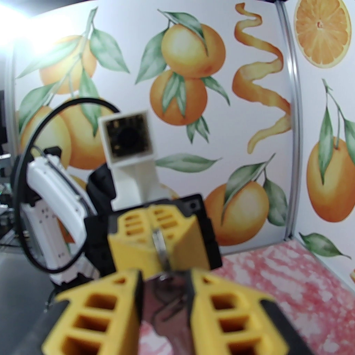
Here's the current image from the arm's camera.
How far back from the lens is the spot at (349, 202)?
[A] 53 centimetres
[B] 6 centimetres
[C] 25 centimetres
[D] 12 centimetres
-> A
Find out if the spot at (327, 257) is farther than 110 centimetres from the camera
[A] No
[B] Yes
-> A
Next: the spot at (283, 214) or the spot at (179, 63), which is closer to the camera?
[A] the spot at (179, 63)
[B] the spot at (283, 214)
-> A
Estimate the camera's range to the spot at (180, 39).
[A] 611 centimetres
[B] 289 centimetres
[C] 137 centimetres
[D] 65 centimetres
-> D
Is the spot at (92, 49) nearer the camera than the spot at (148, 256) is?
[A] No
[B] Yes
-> A
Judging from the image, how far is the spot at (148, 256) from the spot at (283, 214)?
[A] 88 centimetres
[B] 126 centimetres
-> A
